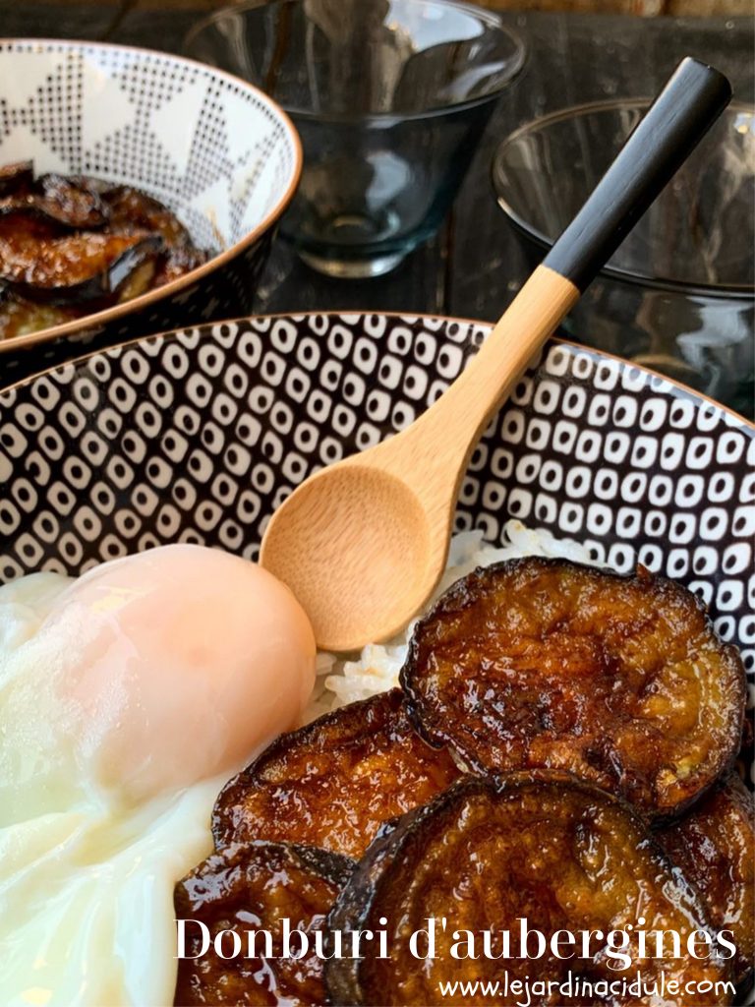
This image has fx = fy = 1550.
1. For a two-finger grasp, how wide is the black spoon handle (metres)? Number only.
0.010
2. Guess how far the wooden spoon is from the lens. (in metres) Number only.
0.281
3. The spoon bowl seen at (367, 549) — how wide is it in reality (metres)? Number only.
0.033
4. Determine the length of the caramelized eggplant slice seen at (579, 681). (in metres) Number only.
0.056
